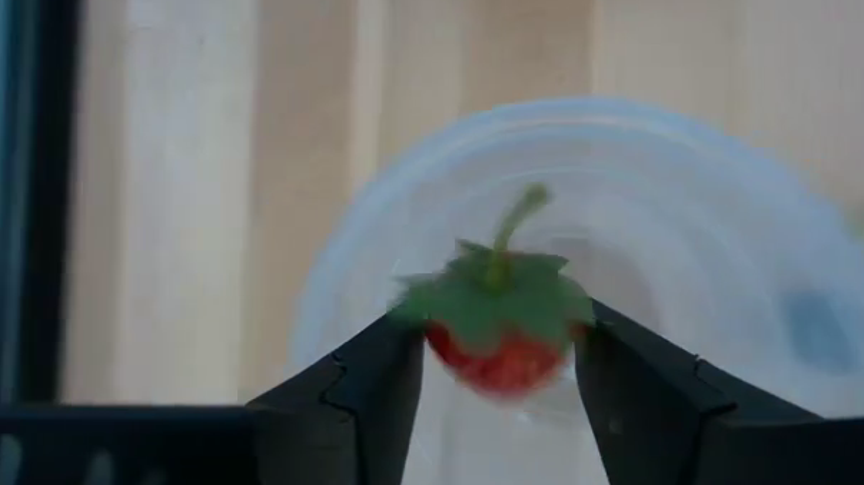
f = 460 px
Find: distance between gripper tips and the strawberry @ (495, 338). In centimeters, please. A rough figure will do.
2
